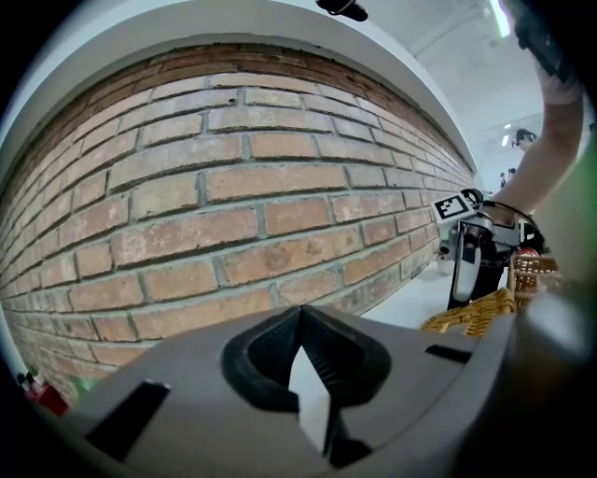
distance from camera to the surface at (388, 240):
28.4 cm.
the surface at (335, 330) distance from lens:
6.6 cm.
the surface at (374, 300) range from camera:
26.7 cm.
the surface at (289, 123) camera range:
20.9 cm.
depth of the surface at (330, 148):
23.6 cm.
range the surface at (228, 157) to the surface at (289, 123):
12.6 cm.
